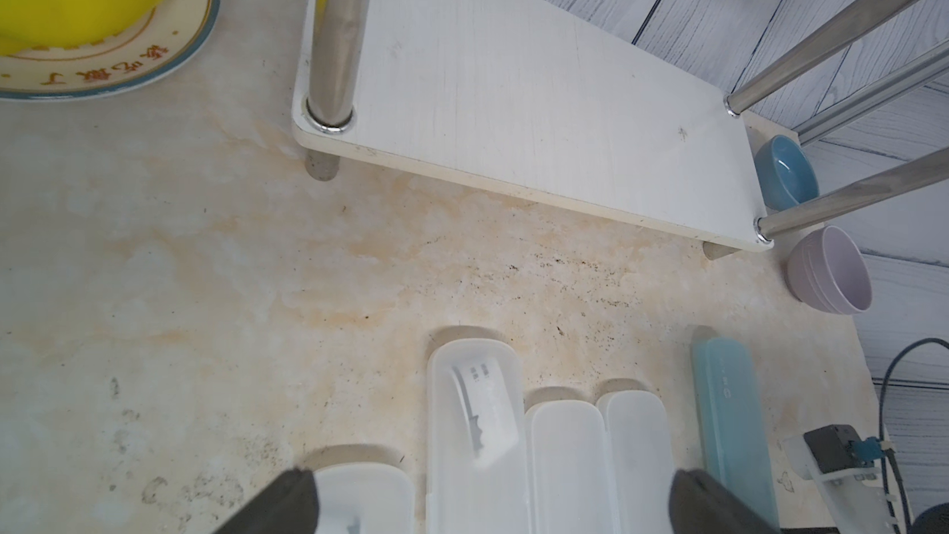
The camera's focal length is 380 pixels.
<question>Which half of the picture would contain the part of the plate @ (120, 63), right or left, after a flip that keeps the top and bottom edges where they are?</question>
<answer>right</answer>
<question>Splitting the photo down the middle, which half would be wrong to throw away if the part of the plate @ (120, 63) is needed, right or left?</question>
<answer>left</answer>
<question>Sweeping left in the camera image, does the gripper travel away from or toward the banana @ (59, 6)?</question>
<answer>toward</answer>
